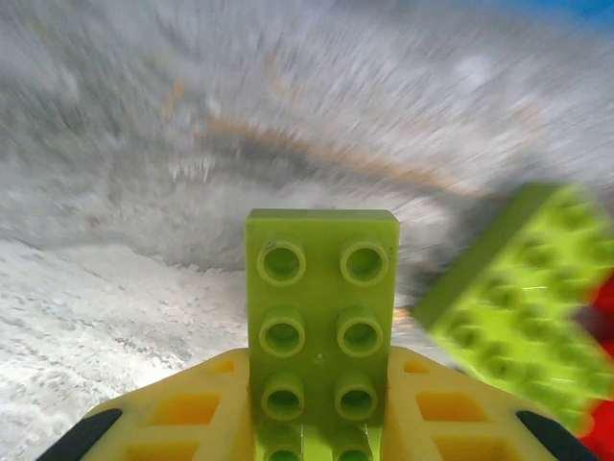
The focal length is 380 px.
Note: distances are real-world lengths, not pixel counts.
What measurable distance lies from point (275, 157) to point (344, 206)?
0.027 meters

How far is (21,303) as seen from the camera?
0.381 ft

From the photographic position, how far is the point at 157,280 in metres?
0.120

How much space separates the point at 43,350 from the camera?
119 millimetres

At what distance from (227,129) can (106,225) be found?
4.8 centimetres

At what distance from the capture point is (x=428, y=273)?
13.2cm

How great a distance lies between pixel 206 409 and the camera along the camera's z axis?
0.233 feet

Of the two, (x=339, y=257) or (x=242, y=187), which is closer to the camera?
(x=339, y=257)

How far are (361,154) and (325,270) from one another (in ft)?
0.191

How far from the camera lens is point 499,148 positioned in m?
0.128

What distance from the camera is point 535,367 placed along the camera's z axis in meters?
0.122

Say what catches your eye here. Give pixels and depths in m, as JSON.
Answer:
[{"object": "lime green lego", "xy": [321, 307], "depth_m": 0.078}]

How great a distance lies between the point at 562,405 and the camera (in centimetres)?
12.5

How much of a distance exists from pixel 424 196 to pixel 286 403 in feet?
0.265

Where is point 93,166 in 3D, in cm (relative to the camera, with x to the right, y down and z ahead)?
(-6.6, -1.9, 11.3)

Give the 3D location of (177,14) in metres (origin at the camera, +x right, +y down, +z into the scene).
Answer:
(-0.039, -0.064, 0.110)
